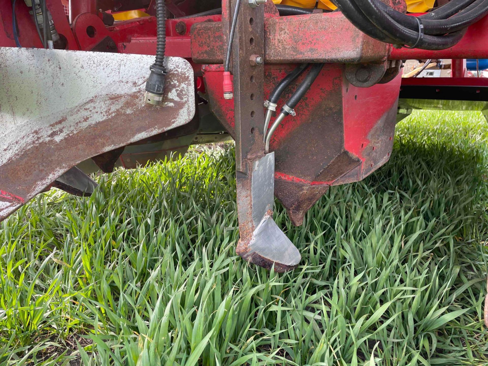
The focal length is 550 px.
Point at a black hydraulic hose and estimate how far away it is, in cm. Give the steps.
Pixel: (279, 7)
Edges: (176, 18), (313, 9)
Size in the image = sqrt((313 - 176)^2 + (18 - 9)^2) = 137 px
Real size ≈ 35.0 cm
Distance = focal length * real size / size in the image = 550 * 35.0 / 137 = 140.5 cm
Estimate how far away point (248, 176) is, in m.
1.227
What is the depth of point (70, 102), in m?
1.193
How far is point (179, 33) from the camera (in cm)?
145.0
